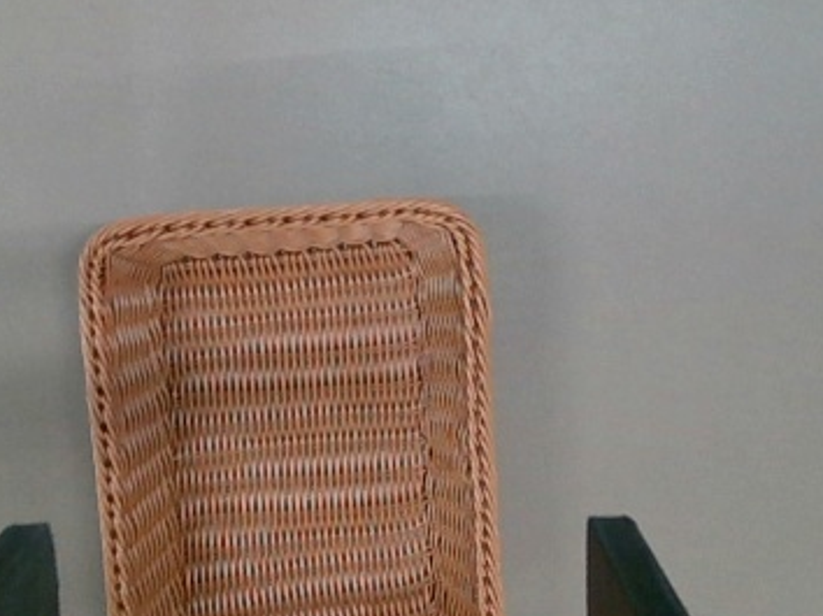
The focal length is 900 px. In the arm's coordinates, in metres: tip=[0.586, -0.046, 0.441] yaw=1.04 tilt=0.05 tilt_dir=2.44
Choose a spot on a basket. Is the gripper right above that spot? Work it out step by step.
Basket: pixel (287, 356)
Going straight down, the gripper lands at: (354, 251)
Offset right in the image ≈ -0.047 m
Offset up in the image ≈ -0.070 m
Image right, in the arm's axes = (cos(yaw), sin(yaw)) = (cos(1.04), sin(1.04)) = (0.506, 0.862)
Image up, in the arm's axes = (-sin(yaw), cos(yaw)) = (-0.862, 0.506)
Move = offset right × image right + offset up × image up = -0.047 × (0.506, 0.862) + (-0.070) × (-0.862, 0.506) = (0.037, -0.076) m
Goal = tip + move = (0.586, -0.046) + (0.037, -0.076) = (0.623, -0.122) m
Length of the move = √(0.037² + (-0.076)²) = 0.085 m
Lined up (within 0.02 m)? 0.085 ≥ 0.02, so no
